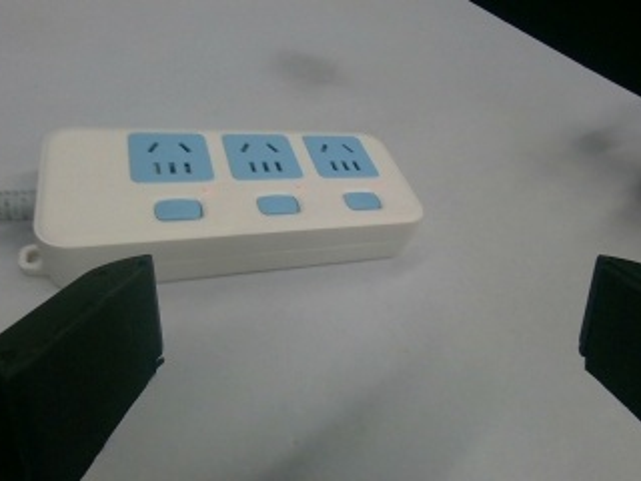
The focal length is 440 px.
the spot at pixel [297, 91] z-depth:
32 centimeters
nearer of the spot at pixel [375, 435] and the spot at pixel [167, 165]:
the spot at pixel [375, 435]
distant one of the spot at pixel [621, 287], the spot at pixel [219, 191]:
the spot at pixel [219, 191]
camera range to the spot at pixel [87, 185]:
17 centimeters
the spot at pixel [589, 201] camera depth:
32 centimeters
